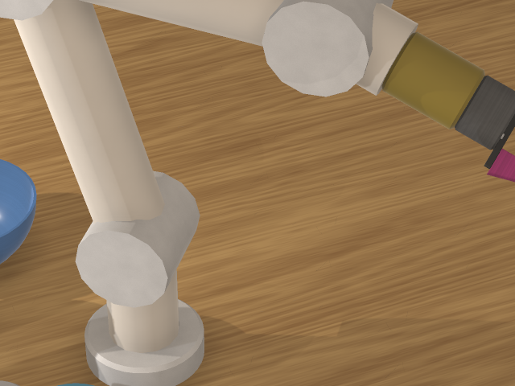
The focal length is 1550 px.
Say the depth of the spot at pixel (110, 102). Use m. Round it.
1.4 m.
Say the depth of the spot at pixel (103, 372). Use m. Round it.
1.6 m.
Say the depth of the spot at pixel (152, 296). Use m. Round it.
1.5 m.
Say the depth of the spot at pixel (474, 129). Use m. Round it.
1.4 m.
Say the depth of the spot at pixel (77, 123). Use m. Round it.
1.4 m.
